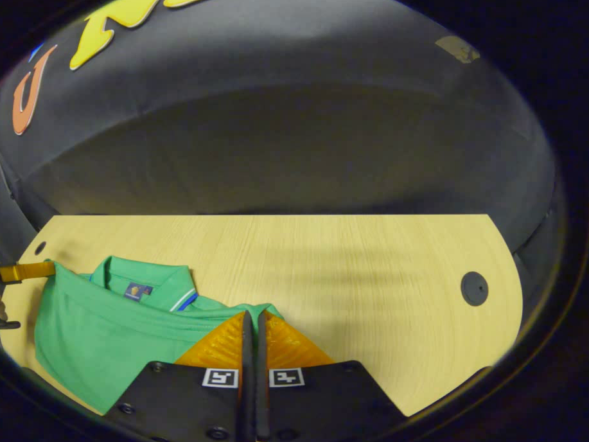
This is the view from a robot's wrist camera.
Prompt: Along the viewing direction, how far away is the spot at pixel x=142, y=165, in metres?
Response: Estimated at 0.21 metres.

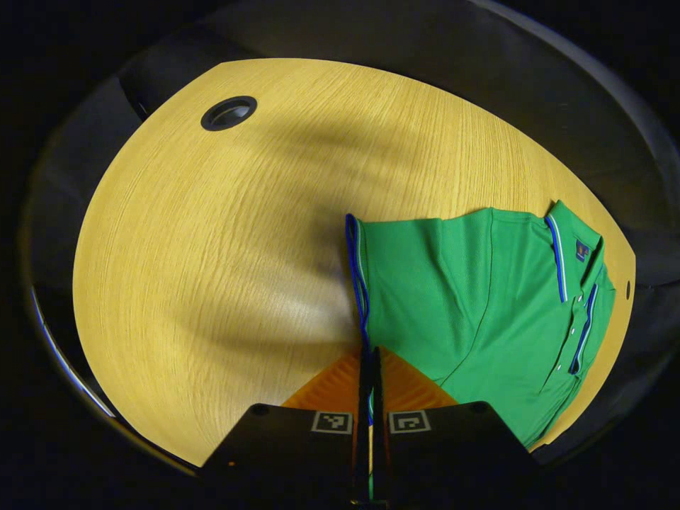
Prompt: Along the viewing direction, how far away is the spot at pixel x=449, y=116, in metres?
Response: Estimated at 0.16 metres.

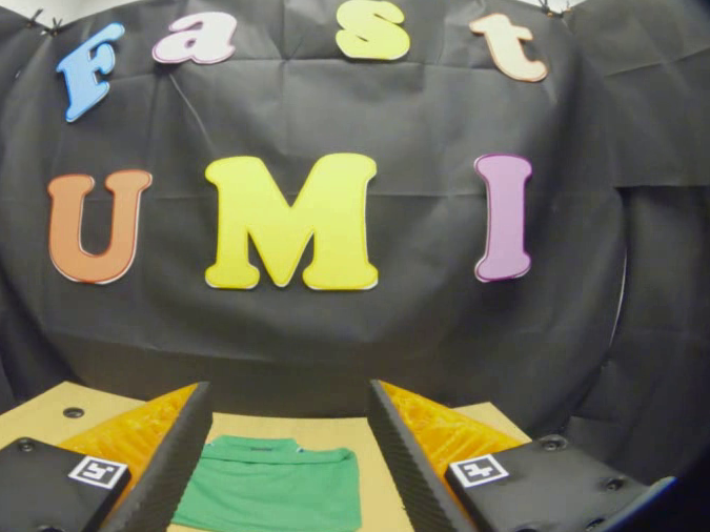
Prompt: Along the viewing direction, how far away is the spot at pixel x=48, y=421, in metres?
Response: Estimated at 0.40 metres.

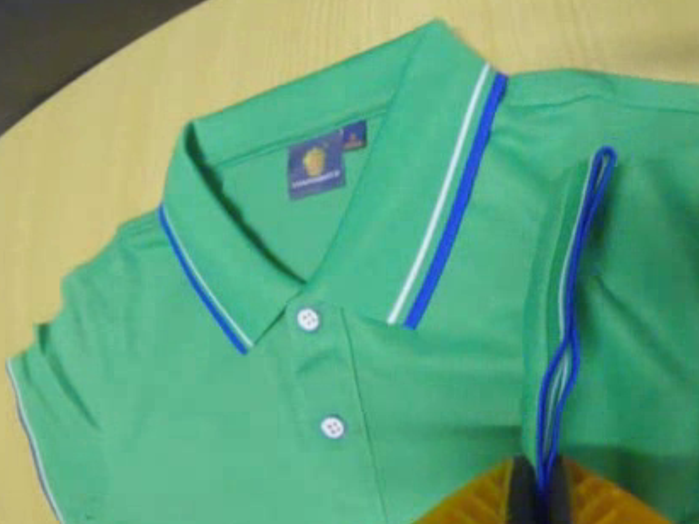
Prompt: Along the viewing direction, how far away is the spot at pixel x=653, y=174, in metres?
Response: Estimated at 0.16 metres.

